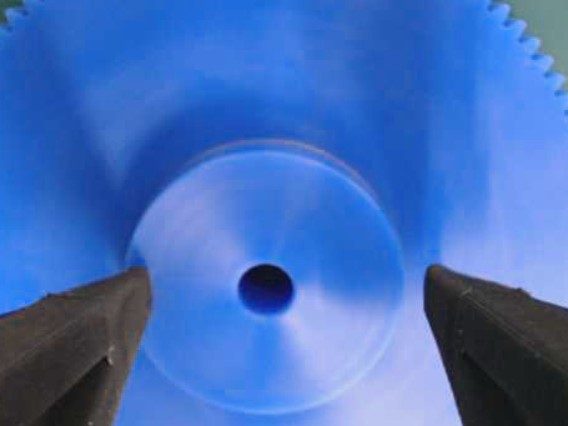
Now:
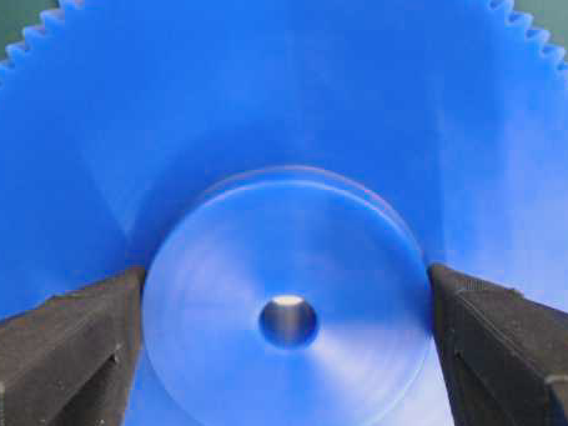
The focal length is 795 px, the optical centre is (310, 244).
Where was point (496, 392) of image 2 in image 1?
on the gripper
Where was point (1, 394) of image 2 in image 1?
on the gripper
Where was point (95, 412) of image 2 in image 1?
on the gripper
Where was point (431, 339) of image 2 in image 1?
moved
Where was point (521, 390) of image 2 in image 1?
on the gripper
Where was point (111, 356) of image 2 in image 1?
on the gripper
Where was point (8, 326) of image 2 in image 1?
on the gripper
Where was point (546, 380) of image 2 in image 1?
on the gripper
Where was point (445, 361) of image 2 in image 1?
on the gripper
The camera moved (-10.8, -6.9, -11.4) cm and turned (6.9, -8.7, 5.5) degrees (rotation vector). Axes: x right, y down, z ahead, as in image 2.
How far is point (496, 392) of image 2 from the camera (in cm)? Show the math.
Same point in image 1: it moves with the camera, so can't triangulate
Depth by eye ≈ 11.9 cm
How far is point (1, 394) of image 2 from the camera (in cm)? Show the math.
Same point in image 1: it moves with the camera, so can't triangulate
Depth by eye ≈ 10.0 cm
